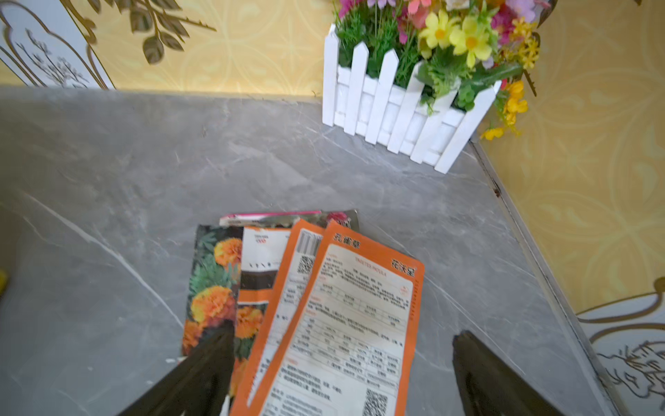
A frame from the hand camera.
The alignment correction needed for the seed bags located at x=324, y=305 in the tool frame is 13 mm to the left and 79 mm down.
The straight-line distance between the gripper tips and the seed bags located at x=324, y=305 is 120 mm.
